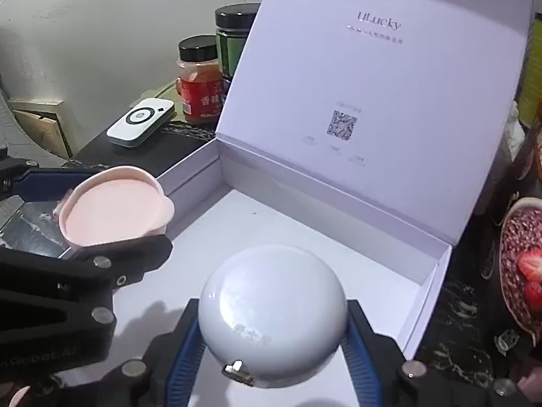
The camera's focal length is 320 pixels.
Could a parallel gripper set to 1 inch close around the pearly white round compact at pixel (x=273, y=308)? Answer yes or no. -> no
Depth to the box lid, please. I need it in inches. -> Measured from the camera, the box lid is 8.2 inches away.
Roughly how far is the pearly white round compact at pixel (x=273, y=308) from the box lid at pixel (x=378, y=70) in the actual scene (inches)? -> The distance separating the pearly white round compact at pixel (x=273, y=308) and the box lid at pixel (x=378, y=70) is roughly 7.6 inches.
